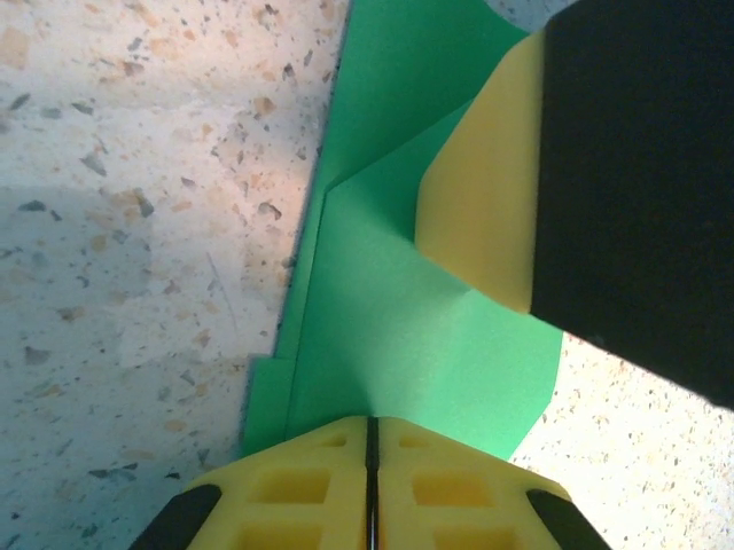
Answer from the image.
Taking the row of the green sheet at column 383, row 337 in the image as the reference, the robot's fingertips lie below it.
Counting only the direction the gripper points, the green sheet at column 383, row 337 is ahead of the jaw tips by 1.3 centimeters.
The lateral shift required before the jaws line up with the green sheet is 0.2 centimeters right.
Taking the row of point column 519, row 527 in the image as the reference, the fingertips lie above it.
